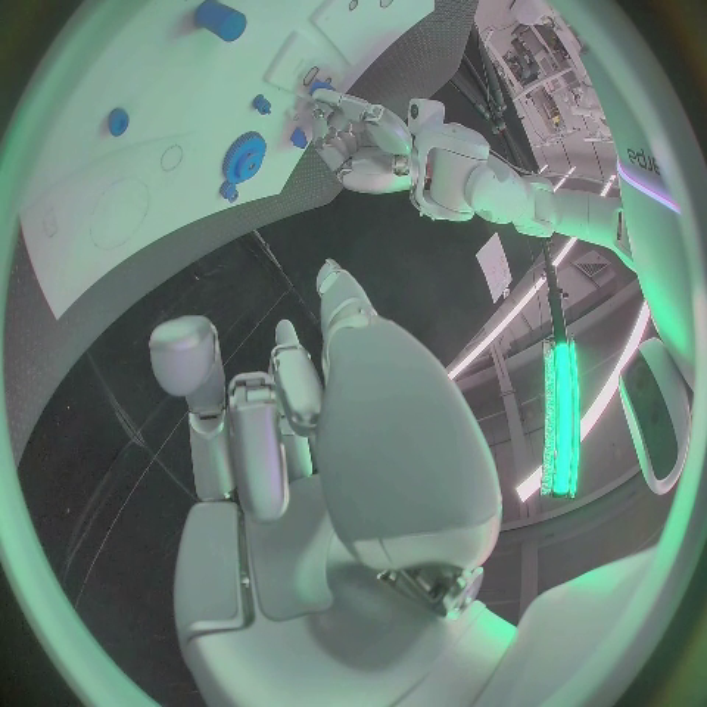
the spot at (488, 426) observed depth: 95 inches.
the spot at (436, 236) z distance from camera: 36 inches.
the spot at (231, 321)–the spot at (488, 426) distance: 126 inches.
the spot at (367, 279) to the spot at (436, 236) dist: 17 inches.
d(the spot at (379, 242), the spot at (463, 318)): 25 inches.
